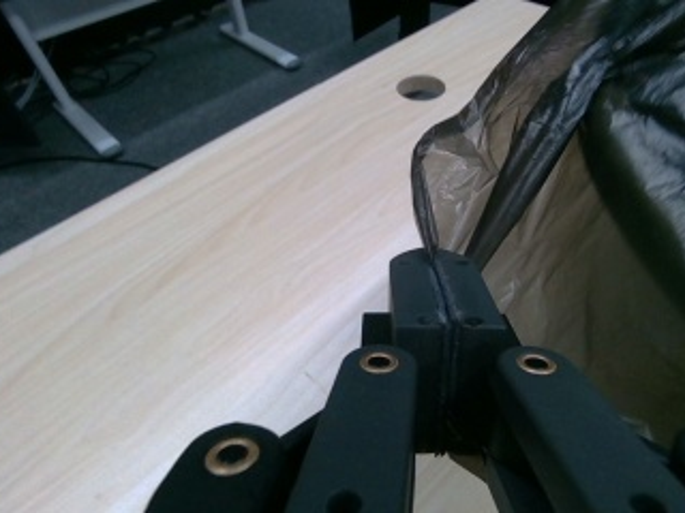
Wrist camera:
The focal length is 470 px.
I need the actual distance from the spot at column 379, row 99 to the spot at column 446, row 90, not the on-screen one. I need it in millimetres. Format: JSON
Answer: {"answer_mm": 68}
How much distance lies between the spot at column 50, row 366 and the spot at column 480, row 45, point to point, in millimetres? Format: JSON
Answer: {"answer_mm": 498}
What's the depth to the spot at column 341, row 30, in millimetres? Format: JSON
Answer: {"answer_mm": 2008}
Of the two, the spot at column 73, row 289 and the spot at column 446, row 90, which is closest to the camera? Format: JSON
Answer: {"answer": "spot at column 73, row 289"}
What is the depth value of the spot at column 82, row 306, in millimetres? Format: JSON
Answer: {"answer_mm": 330}
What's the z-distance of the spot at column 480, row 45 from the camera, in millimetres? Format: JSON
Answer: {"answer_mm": 510}
